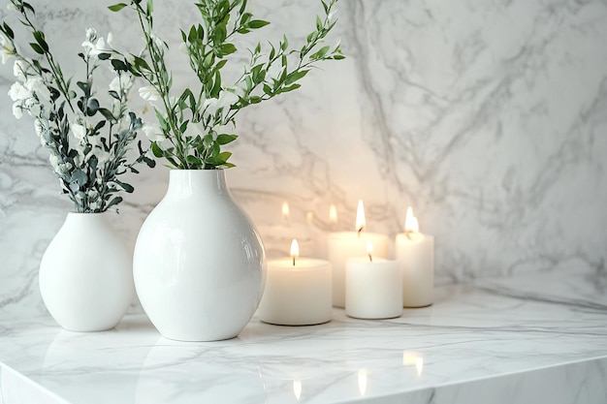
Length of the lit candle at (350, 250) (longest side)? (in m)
0.15 m

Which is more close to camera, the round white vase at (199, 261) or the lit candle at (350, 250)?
the round white vase

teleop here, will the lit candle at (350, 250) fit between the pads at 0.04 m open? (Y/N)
N

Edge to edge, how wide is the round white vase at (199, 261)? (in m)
0.16 m

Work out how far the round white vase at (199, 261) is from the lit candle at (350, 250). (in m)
0.32 m

